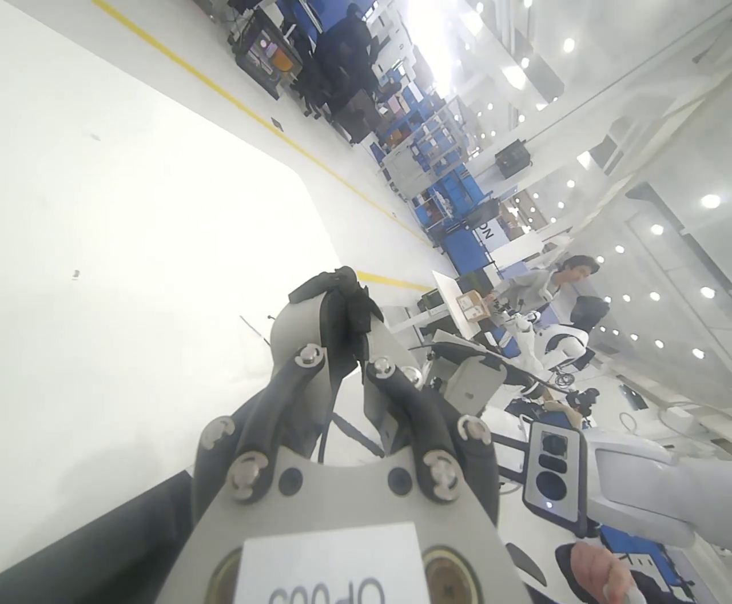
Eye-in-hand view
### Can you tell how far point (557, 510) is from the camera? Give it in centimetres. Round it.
Along the camera's viewing axis, point (557, 510) is 18 cm out.

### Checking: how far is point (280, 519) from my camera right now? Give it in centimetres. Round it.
The range from the camera to point (280, 519) is 5 cm.

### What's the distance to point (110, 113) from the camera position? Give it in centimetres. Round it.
Point (110, 113) has a depth from the camera of 35 cm.

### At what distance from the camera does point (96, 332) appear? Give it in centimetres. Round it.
The depth at point (96, 332) is 24 cm.

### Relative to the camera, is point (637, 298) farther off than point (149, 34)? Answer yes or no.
yes

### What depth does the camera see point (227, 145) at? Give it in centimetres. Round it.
In this image, the depth of point (227, 145) is roughly 53 cm.

